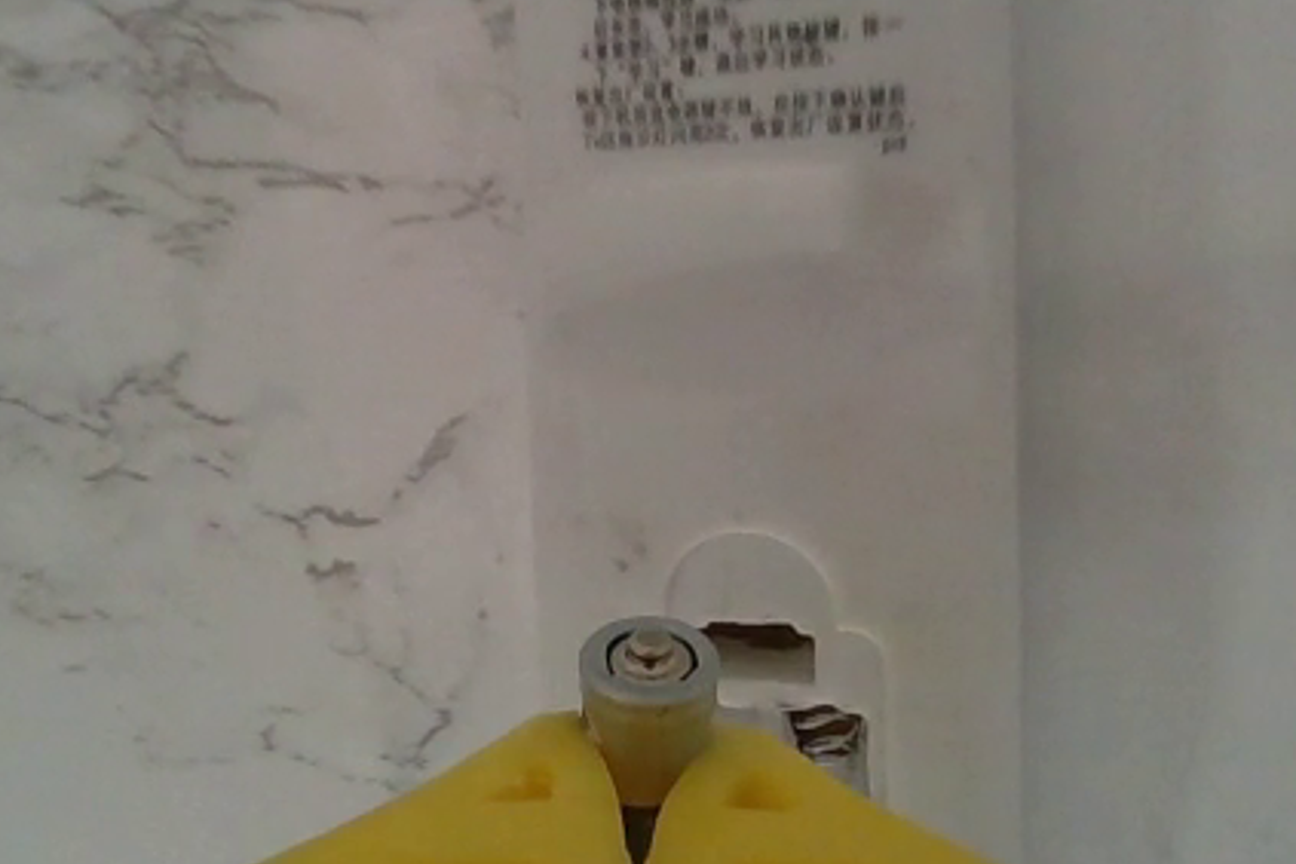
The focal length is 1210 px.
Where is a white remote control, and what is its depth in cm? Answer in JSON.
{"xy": [767, 170], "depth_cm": 11.2}
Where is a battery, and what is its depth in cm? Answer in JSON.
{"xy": [651, 684], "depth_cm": 8.6}
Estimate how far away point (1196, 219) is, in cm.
11.9
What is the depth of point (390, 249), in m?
0.145
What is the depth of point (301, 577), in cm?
15.1
